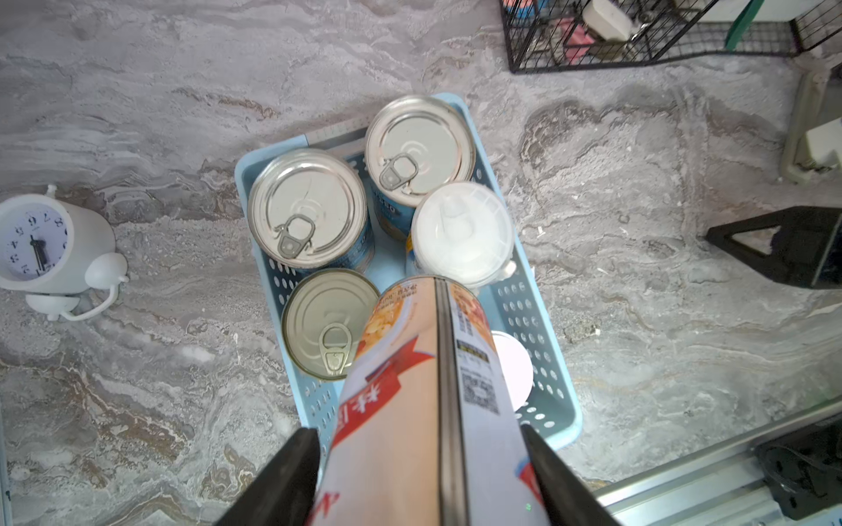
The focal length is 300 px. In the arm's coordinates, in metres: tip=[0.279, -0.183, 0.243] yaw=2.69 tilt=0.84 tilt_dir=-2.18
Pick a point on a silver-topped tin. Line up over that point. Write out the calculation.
Silver-topped tin: at (308, 212)
Where the gripper would land: (414, 434)
Gap right in the picture ~ -0.060 m
Gap up in the picture ~ 0.120 m
Picture right, in the arm's axes = (cos(yaw), sin(yaw)) = (cos(2.69), sin(2.69)) = (-0.900, 0.436)
Picture up, in the arm's axes = (-sin(yaw), cos(yaw)) = (-0.436, -0.900)
Move = gap right * picture right + gap up * picture up = -0.060 * (-0.900, 0.436) + 0.120 * (-0.436, -0.900) = (0.002, -0.134) m
New position = tip + move = (0.279, -0.183) + (0.002, -0.134) = (0.281, -0.317) m
Length of the move = sqrt(0.002**2 + (-0.134)**2) = 0.134 m
Lined up before the move (within 0.02 m)? 0.134 >= 0.02, so no
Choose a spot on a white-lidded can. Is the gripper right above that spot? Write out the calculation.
White-lidded can: at (460, 243)
Where the gripper would land: (414, 434)
Gap right in the picture ~ 0.036 m
Gap up in the picture ~ 0.088 m
Picture right, in the arm's axes = (cos(yaw), sin(yaw)) = (cos(2.69), sin(2.69)) = (-0.900, 0.436)
Picture up, in the arm's axes = (-sin(yaw), cos(yaw)) = (-0.436, -0.900)
Move = gap right * picture right + gap up * picture up = 0.036 * (-0.900, 0.436) + 0.088 * (-0.436, -0.900) = (-0.071, -0.064) m
New position = tip + move = (0.279, -0.183) + (-0.071, -0.064) = (0.208, -0.247) m
Length of the move = sqrt((-0.071)**2 + (-0.064)**2) = 0.096 m
Lined up (within 0.02 m)? 0.096 >= 0.02, so no
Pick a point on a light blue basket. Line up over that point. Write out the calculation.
Light blue basket: at (513, 303)
Where the gripper would land: (414, 434)
Gap right in the picture ~ 0.120 m
Gap up in the picture ~ 0.082 m
Picture right, in the arm's axes = (cos(yaw), sin(yaw)) = (cos(2.69), sin(2.69)) = (-0.900, 0.436)
Picture up, in the arm's axes = (-sin(yaw), cos(yaw)) = (-0.436, -0.900)
Move = gap right * picture right + gap up * picture up = 0.120 * (-0.900, 0.436) + 0.082 * (-0.436, -0.900) = (-0.144, -0.021) m
New position = tip + move = (0.279, -0.183) + (-0.144, -0.021) = (0.135, -0.204) m
Length of the move = sqrt((-0.144)**2 + (-0.021)**2) = 0.146 m
Lined up before the move (within 0.02 m)? 0.146 >= 0.02, so no
